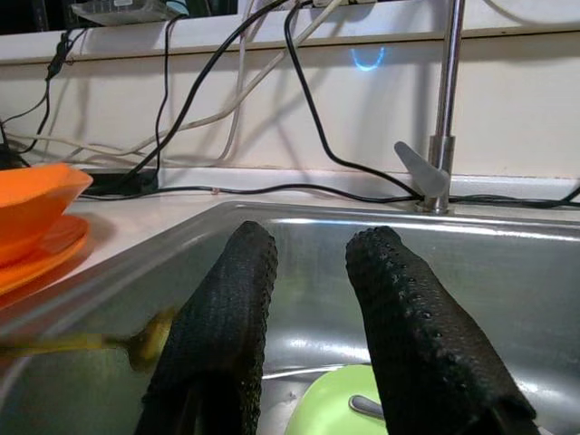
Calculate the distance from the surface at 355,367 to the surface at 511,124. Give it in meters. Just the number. 0.344
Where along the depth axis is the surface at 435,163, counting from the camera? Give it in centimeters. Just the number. 41.2
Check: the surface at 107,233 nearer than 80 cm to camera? yes
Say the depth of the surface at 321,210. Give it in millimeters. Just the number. 435
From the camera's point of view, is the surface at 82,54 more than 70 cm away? no
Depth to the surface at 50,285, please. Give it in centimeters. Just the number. 25.1
